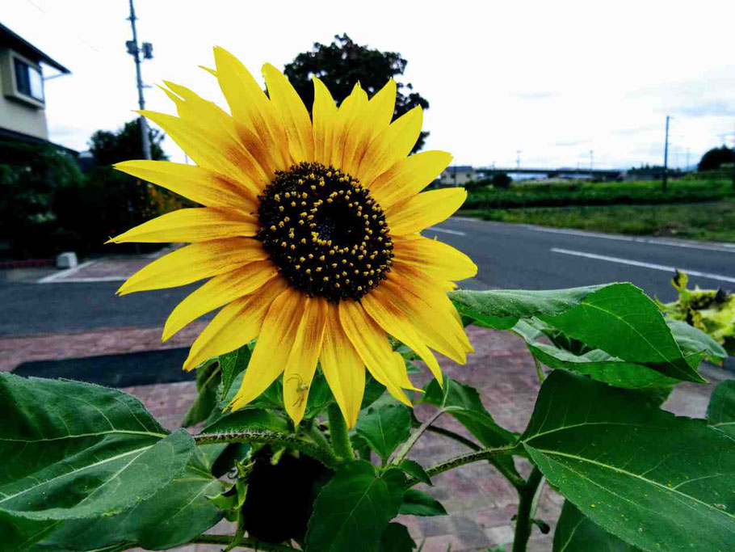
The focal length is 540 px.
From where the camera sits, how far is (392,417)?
69 cm

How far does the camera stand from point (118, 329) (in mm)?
6184

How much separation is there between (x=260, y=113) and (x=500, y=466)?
52cm

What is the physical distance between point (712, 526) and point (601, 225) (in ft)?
61.9

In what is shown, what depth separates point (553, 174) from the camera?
65312 mm

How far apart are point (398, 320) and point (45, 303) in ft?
27.5

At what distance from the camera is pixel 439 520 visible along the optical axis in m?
2.70

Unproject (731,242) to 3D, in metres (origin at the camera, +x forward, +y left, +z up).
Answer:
(12.94, -8.80, 0.82)

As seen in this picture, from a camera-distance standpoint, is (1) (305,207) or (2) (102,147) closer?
(1) (305,207)

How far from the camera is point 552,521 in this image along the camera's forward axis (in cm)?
261

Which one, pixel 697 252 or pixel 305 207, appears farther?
pixel 697 252

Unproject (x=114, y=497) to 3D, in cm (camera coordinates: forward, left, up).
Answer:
(37, 17, -15)

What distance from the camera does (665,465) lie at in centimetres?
49

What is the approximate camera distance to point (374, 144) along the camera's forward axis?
617mm

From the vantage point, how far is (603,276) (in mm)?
8859

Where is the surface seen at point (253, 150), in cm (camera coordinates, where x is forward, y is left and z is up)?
(55, 12, 13)

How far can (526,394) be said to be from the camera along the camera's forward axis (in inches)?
163

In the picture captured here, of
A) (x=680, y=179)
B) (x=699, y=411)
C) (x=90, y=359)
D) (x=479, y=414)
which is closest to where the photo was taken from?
(x=479, y=414)

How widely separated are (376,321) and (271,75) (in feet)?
0.91

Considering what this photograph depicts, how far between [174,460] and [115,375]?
4703 mm

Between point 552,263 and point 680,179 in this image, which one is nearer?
point 552,263

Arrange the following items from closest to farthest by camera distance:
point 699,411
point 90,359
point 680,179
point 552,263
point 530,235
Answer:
1. point 699,411
2. point 90,359
3. point 552,263
4. point 530,235
5. point 680,179

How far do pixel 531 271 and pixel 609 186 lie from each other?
33.6m
